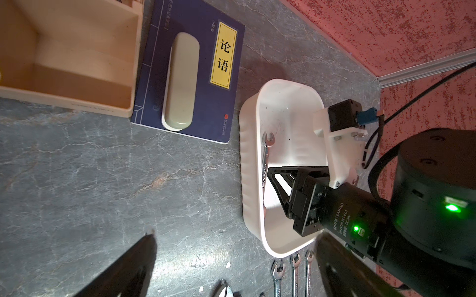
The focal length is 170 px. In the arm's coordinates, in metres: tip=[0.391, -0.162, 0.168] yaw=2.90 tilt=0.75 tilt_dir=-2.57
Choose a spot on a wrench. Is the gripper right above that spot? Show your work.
Wrench: pixel (276, 269)
Where the gripper would land: (173, 192)
Error right in the image ≈ 0.192 m
Error up in the image ≈ -0.159 m
Image right, in the arm's axes = (cos(yaw), sin(yaw)) = (cos(2.90), sin(2.90)) = (-0.971, 0.239)
Image up, in the arm's axes = (-sin(yaw), cos(yaw)) = (-0.239, -0.971)
Move = error right * image right + error up * image up = 0.192 * (-0.971, 0.239) + (-0.159) * (-0.239, -0.971) = (-0.148, 0.200) m
New position = tip + move = (0.391, -0.162) + (-0.148, 0.200) = (0.243, 0.038) m
Distance to move = sqrt((-0.148)^2 + 0.200^2) = 0.249 m
Lined up (within 0.02 m)? 0.249 >= 0.02, so no
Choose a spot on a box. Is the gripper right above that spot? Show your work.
Box: pixel (70, 43)
Where the gripper would land: (173, 192)
Error right in the image ≈ -0.105 m
Error up in the image ≈ 0.152 m
Image right, in the arm's axes = (cos(yaw), sin(yaw)) = (cos(2.90), sin(2.90)) = (-0.971, 0.239)
Image up, in the arm's axes = (-sin(yaw), cos(yaw)) = (-0.239, -0.971)
Move = error right * image right + error up * image up = -0.105 * (-0.971, 0.239) + 0.152 * (-0.239, -0.971) = (0.066, -0.173) m
New position = tip + move = (0.391, -0.162) + (0.066, -0.173) = (0.457, -0.335) m
Distance to move = sqrt(0.066^2 + (-0.173)^2) = 0.185 m
Lined up (within 0.02 m)? 0.185 >= 0.02, so no
